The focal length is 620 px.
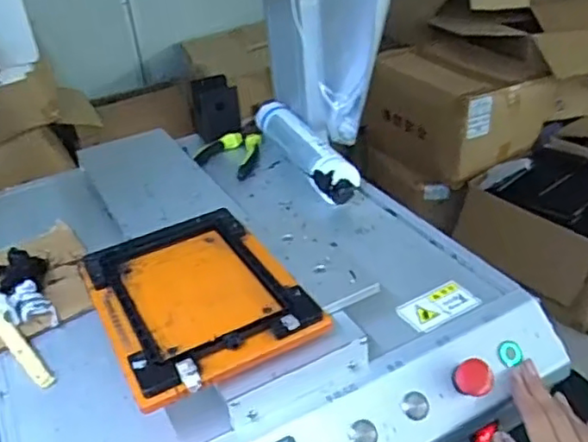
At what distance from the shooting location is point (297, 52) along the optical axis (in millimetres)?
787

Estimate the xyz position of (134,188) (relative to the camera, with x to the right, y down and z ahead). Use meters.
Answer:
(-0.188, -0.038, 0.722)

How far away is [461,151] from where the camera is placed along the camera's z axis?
6.028ft

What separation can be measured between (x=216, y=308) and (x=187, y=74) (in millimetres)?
1843

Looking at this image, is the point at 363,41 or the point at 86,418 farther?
the point at 363,41

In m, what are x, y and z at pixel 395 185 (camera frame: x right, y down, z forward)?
(0.345, -0.122, 2.095)

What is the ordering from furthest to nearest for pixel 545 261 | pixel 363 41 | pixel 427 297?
1. pixel 545 261
2. pixel 363 41
3. pixel 427 297

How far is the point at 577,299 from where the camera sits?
163.5 centimetres

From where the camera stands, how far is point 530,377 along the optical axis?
0.504 meters

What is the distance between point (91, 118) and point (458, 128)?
112.1 centimetres

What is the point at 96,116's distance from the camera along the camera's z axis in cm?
192.0

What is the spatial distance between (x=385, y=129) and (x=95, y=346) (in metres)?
1.620

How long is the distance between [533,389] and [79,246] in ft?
1.536

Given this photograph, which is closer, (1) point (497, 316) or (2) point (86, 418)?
(2) point (86, 418)

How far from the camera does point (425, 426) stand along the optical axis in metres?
0.481

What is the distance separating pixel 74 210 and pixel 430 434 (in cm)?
46.8

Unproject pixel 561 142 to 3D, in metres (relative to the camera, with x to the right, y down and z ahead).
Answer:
(0.826, -0.241, 1.899)

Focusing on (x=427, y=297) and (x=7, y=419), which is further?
(x=427, y=297)

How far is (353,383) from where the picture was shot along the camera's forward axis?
48.1cm

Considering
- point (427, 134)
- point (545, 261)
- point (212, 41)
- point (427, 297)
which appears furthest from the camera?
point (212, 41)

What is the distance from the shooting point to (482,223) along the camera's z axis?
1757 millimetres

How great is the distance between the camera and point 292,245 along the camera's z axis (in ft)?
1.876

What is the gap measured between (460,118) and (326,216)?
3.895 ft
